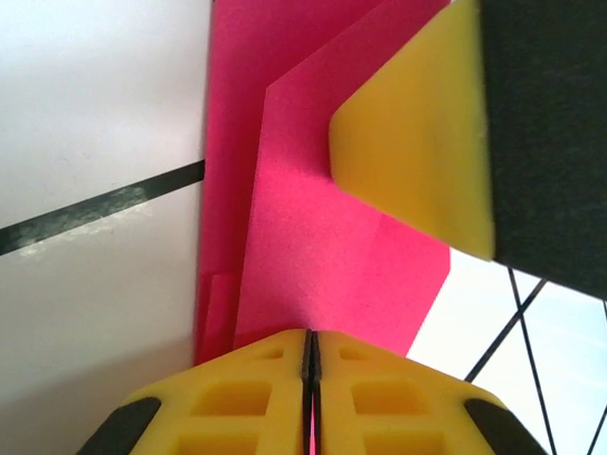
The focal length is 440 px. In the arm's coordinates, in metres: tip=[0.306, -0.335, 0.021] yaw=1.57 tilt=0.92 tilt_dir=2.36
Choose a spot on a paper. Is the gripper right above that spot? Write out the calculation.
Paper: at (320, 243)
Going straight down, the gripper lands at: (276, 341)
Error right in the picture ≈ 0.009 m
Error up in the picture ≈ 0.023 m
Picture right, in the arm's axes = (cos(yaw), sin(yaw)) = (cos(1.57), sin(1.57)) = (0.001, 1.000)
Picture up, in the arm's axes = (-sin(yaw), cos(yaw)) = (-1.000, 0.001)
Move = error right × picture right + error up × picture up = 0.009 × (0.001, 1.000) + 0.023 × (-1.000, 0.001) = (-0.023, 0.009) m
New position = tip + move = (0.306, -0.335) + (-0.023, 0.009) = (0.283, -0.326) m
Length of the move = √((-0.023)² + 0.009²) = 0.025 m
Lined up (within 0.02 m)? 0.025 ≥ 0.02, so no
